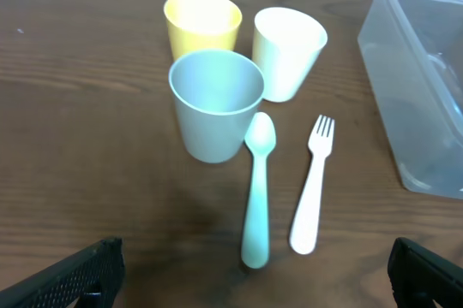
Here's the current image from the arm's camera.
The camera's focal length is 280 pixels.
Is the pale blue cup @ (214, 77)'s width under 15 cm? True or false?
True
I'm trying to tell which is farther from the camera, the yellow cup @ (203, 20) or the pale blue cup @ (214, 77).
The yellow cup is further.
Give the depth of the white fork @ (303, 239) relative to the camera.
Estimated at 24.0 cm.
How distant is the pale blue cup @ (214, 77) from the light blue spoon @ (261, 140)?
Approximately 7.8 cm.
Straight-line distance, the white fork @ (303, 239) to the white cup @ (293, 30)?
It comes to 22.3 cm.
